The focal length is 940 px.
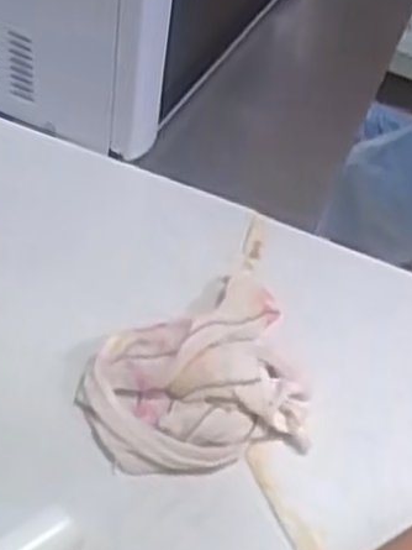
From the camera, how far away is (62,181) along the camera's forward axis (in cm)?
82.1

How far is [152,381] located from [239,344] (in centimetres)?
7.1

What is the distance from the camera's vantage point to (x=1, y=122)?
2.949 ft

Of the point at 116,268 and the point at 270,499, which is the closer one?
the point at 270,499

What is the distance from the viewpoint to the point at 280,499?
0.69m

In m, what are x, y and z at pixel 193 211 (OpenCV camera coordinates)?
(-0.012, -0.056, 0.827)

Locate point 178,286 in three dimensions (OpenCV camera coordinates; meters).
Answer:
(-0.024, 0.009, 0.791)

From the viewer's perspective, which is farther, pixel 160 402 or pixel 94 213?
pixel 94 213

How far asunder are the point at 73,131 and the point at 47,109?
0.03 m

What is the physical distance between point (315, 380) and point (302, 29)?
498 mm

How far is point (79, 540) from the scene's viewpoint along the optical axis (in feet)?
2.06

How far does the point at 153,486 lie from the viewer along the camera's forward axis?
66.7 cm

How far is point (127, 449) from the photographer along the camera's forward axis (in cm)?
67.4

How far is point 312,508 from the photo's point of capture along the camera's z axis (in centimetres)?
69.0

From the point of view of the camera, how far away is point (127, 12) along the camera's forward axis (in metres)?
0.76

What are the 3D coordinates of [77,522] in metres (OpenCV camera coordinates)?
(-0.086, 0.164, 0.628)

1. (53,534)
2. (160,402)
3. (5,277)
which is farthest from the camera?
(5,277)

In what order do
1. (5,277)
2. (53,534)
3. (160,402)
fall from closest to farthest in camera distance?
1. (53,534)
2. (160,402)
3. (5,277)

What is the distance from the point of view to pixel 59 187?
814mm

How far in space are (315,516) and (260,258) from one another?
0.22 meters

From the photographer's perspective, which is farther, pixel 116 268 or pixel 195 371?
pixel 116 268

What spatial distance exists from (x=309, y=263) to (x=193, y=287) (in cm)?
10.3

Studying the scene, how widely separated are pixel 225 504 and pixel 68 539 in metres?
0.11
